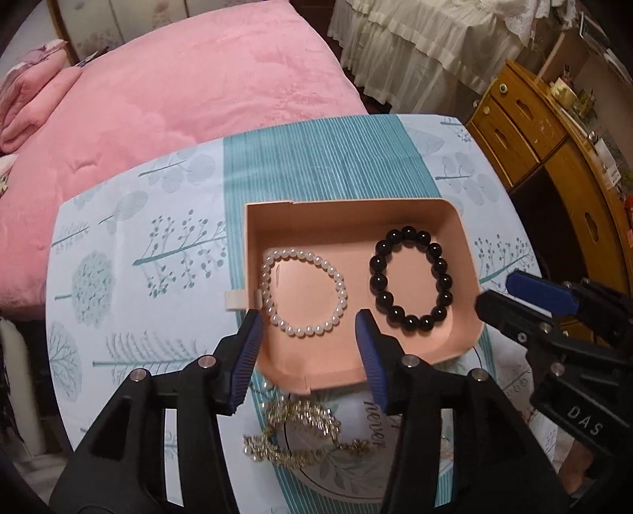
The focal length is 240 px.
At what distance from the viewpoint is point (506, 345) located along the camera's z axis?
18.3cm

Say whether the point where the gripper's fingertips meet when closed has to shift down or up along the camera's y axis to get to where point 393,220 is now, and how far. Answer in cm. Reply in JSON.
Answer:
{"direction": "up", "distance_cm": 6.0}

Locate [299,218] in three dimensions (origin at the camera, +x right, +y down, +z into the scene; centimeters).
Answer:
(-0.9, -2.4, 18.9)

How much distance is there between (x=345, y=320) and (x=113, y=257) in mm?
247

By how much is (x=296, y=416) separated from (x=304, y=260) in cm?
13.0

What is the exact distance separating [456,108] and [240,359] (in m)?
1.138

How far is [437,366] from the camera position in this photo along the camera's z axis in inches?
7.05

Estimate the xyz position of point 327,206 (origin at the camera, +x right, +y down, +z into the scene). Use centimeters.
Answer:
(1.3, -3.2, 18.1)

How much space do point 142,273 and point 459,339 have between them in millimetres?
297

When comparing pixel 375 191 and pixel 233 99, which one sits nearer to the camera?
pixel 375 191

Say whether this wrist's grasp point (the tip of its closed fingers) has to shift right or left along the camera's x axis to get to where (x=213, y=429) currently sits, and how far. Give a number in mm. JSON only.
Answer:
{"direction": "left", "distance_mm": 24}

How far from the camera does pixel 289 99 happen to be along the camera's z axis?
0.465 m

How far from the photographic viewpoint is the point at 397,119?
0.284 meters

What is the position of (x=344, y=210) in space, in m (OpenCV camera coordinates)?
(0.027, -0.030, 0.186)

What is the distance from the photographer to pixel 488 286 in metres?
0.207

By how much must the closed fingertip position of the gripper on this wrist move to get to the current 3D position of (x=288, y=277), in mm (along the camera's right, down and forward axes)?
(-18, -11, 71)

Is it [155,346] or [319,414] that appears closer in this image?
[319,414]

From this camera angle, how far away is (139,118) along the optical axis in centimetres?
45.6

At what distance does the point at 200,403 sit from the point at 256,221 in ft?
0.484

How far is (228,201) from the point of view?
0.227 meters

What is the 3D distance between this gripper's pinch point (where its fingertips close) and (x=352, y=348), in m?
0.077

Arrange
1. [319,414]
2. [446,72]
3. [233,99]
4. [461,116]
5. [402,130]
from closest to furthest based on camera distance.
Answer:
[319,414], [402,130], [233,99], [446,72], [461,116]

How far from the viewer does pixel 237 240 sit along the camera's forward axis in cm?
21.3

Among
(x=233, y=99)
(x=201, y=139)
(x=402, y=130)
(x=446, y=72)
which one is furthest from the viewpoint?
(x=446, y=72)

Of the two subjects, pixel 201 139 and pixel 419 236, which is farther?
pixel 201 139

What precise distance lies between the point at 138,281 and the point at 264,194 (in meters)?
0.154

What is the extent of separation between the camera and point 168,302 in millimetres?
189
